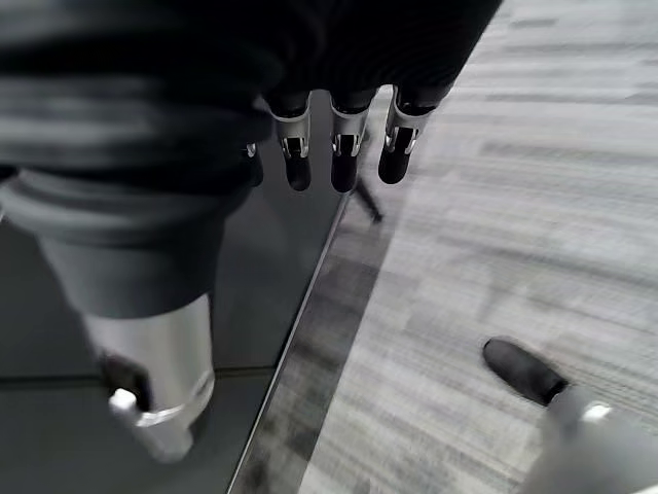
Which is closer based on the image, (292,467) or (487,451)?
(487,451)

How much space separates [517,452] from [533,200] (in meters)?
0.418

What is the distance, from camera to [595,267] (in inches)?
20.14

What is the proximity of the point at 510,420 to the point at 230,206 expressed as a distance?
0.603m

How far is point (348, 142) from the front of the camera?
171 millimetres

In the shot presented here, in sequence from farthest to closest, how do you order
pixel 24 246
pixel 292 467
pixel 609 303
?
pixel 292 467, pixel 609 303, pixel 24 246

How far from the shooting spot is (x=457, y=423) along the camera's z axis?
1.750 feet

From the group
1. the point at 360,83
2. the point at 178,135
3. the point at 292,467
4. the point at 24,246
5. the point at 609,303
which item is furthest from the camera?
the point at 292,467

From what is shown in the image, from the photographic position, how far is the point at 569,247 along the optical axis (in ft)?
1.758

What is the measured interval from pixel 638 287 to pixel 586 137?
0.907ft

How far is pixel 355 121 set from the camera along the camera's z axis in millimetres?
158

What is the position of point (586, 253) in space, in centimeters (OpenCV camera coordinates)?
(44.3, -1.3, 52.2)

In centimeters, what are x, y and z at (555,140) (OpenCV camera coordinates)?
(44.7, -22.4, 59.5)

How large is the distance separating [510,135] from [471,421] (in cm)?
53.4

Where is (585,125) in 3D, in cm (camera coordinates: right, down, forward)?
(49.3, -24.7, 58.1)

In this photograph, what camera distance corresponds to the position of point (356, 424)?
60.2 cm

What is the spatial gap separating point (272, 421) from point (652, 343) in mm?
648

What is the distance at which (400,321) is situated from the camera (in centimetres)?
62.0

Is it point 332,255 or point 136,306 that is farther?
point 332,255

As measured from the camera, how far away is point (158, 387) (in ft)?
0.275

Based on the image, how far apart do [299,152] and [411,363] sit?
1.713 feet

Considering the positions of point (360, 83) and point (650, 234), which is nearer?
point (360, 83)

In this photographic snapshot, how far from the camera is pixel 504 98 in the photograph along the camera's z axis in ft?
2.172
